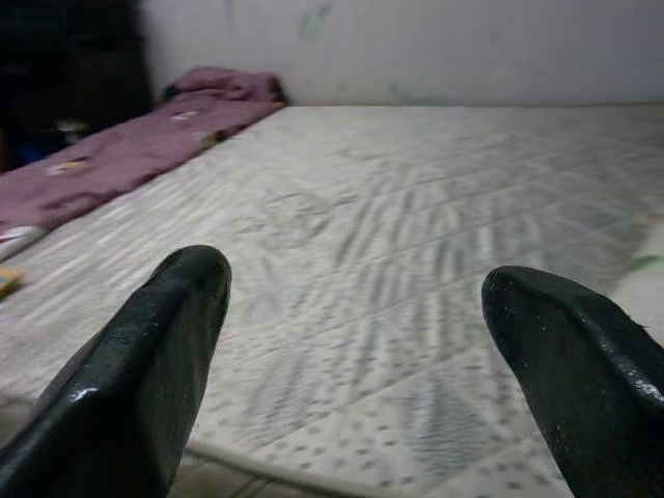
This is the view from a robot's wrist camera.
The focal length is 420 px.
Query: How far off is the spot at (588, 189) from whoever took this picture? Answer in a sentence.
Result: From the lens, the spot at (588, 189) is about 77.5cm away.
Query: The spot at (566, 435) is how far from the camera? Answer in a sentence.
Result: In this image, the depth of the spot at (566, 435) is roughly 7.4cm.
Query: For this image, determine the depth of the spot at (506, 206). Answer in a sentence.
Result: The photo places the spot at (506, 206) at a depth of 72.2cm.
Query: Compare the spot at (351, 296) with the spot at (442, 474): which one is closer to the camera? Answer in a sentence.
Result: Checking the spot at (351, 296) against the spot at (442, 474), the one with less depth is the spot at (442, 474).
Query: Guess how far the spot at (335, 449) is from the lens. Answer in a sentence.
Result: The distance from the camera to the spot at (335, 449) is 34.8cm.
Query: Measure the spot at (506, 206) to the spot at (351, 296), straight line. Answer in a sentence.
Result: In the real scene, the spot at (506, 206) and the spot at (351, 296) are separated by 36.3cm, point to point.
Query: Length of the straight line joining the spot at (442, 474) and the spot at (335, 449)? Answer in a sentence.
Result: Going straight from the spot at (442, 474) to the spot at (335, 449) covers 8.6cm.
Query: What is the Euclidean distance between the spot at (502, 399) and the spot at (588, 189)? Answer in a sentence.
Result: The spot at (502, 399) and the spot at (588, 189) sit about 56.7cm from each other.
